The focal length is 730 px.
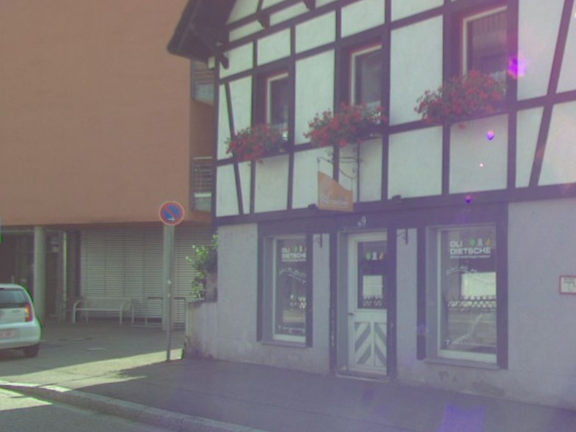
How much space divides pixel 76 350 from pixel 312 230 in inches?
333

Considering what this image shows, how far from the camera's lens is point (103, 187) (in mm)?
22137

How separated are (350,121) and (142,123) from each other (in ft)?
41.8

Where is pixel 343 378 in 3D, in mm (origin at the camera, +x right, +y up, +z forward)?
(787, -2234, 10261)

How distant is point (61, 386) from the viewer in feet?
36.2

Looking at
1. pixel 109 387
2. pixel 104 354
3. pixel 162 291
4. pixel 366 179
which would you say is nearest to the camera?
pixel 366 179

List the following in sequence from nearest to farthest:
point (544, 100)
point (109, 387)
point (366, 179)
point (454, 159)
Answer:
1. point (544, 100)
2. point (454, 159)
3. point (366, 179)
4. point (109, 387)

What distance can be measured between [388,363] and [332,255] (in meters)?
1.77

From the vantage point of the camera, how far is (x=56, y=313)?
2625 centimetres

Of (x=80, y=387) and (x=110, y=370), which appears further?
(x=110, y=370)

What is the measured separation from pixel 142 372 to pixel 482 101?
7.43 metres

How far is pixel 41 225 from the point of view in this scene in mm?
23214

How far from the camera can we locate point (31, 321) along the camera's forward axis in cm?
1570

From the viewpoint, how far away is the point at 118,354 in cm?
1625

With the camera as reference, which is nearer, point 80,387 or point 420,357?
point 420,357

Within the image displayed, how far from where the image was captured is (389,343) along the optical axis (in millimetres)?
9577

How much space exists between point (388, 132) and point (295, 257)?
290 centimetres

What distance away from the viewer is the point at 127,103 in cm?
2188

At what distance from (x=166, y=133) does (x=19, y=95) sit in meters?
5.62

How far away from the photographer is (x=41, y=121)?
2353cm

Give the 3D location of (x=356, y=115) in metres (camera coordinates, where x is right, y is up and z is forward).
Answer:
(0.91, 1.28, 9.62)

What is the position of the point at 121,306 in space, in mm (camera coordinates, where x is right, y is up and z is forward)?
(-5047, -2772, 24228)

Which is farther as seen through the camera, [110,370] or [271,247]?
[110,370]
